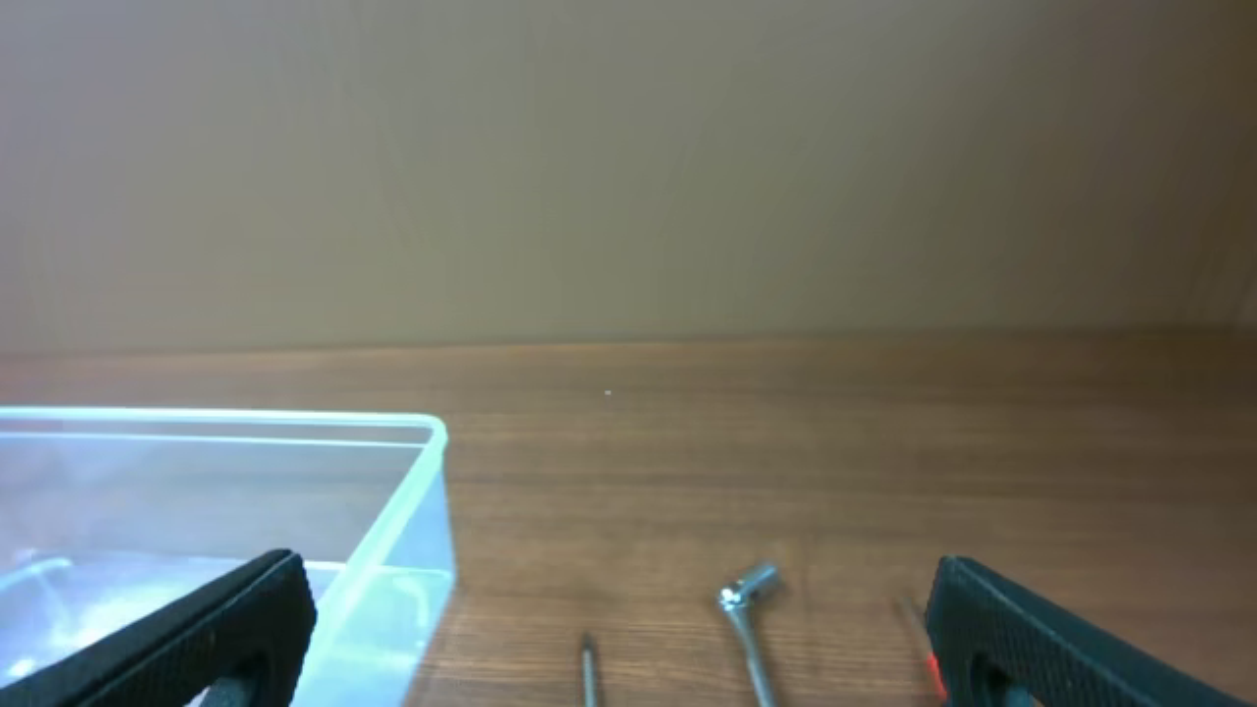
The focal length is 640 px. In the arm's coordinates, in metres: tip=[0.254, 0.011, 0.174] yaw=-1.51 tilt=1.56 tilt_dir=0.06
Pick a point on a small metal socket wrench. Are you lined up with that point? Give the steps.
Small metal socket wrench: pixel (749, 590)
Spot straight below the gripper: below the picture
Offset right in the picture ≈ 0.053 m
Offset up in the picture ≈ 0.171 m
Picture right, in the arm's axes = (cos(yaw), sin(yaw)) = (cos(-1.51), sin(-1.51)) = (0.061, -0.998)
Picture up, in the arm's axes = (-sin(yaw), cos(yaw)) = (0.998, 0.061)
Move = offset right · picture right + offset up · picture up = 0.053 · (0.061, -0.998) + 0.171 · (0.998, 0.061) = (0.174, -0.042) m
Goal = tip + move = (0.254, 0.011) + (0.174, -0.042) = (0.428, -0.031) m
Distance to move = √(0.174² + (-0.042)²) = 0.179 m
Lined up (within 0.02 m)? 0.179 ≥ 0.02, so no
